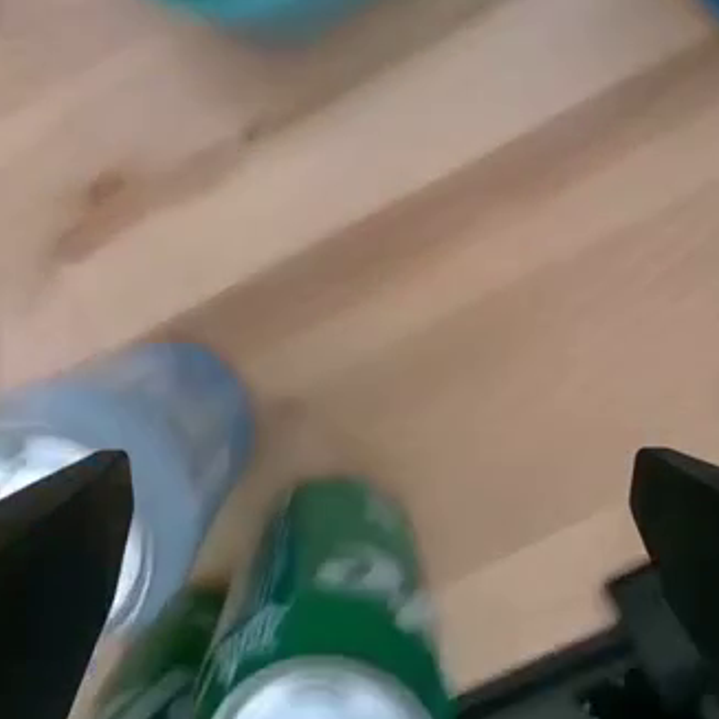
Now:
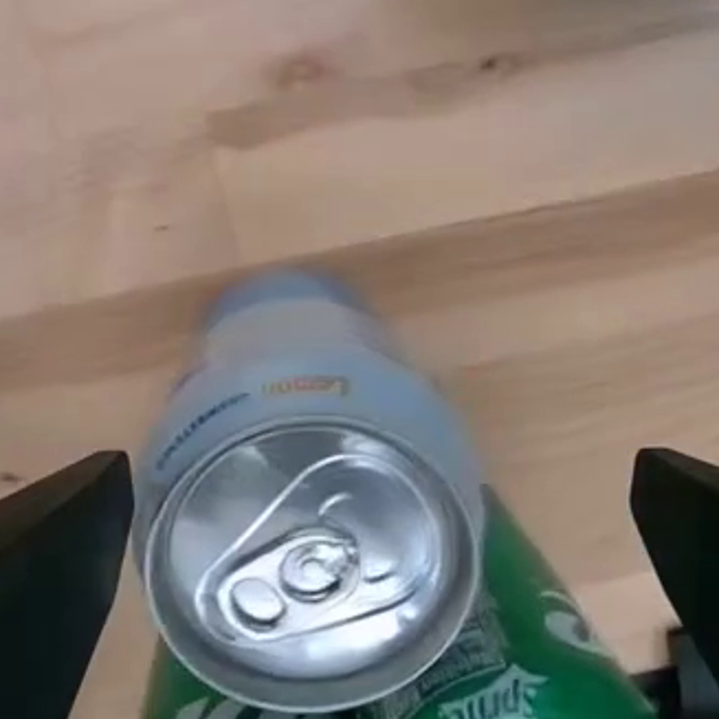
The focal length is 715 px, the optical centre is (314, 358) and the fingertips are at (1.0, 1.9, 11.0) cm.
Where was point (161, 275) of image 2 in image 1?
[46, 371]
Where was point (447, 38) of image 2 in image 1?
[213, 124]
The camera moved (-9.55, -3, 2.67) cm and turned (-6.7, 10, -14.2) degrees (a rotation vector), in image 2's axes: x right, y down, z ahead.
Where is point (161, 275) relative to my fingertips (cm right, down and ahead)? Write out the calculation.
Match in image 1: (46, 371)
Lens distortion: small
Corrected for the turn = (46, 371) rotated by (6.7, -10, 14.2) degrees = (-94, 196)
Shift in x = -94 - 161 = -255 px
Pixels from centre = -94 - 314 = -408 px
Depth = (focal length * move right - pixels from centre * move ahead) / shift = (715 * (-9.55) - (-408) * 2.67) / (-255) = (-6828.25 - (-1089.36)) / (-255) = -5738.89 / (-255) = 22.5 cm
Right of the camera = (x - centre x) * depth / focal length = (161 - 314) * 22.5 / 715 = -4.8 cm
Down from the camera = (y - centre y) * depth / focal length = (275 - 358) * 22.5 / 715 = -2.6 cm
Offset = (right, down, depth) - fingertips = (-4.8, -2.6, 22.5) - (1.0, 1.9, 11.0) = (-5.8, -4.5, 11.5) cm
Between the fingers? no
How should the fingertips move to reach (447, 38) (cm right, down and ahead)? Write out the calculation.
Match in image 1: (213, 124)
Lens distortion: small
Corrected for the turn = (213, 124) rotated by (6.7, -10, 14.2) degrees = (152, -18)
Shift in x = 152 - 447 = -295 px
Pixels from centre = 152 - 314 = -162 px
Depth = (focal length * move right - pixels from centre * move ahead) / shift = (715 * (-9.55) - (-162) * 2.67) / (-295) = (-6828.25 - (-432.54)) / (-295) = -6395.71 / (-295) = 21.7 cm
Right of the camera = (x - centre x) * depth / focal length = (447 - 314) * 21.7 / 715 = 4.0 cm
Down from the camera = (y - centre y) * depth / focal length = (38 - 358) * 21.7 / 715 = -9.7 cm
Offset = (right, down, depth) - fingertips = (4.0, -9.7, 21.7) - (1.0, 1.9, 11.0) = (3.0, -11.6, 10.7) cm
Between the fingers? no
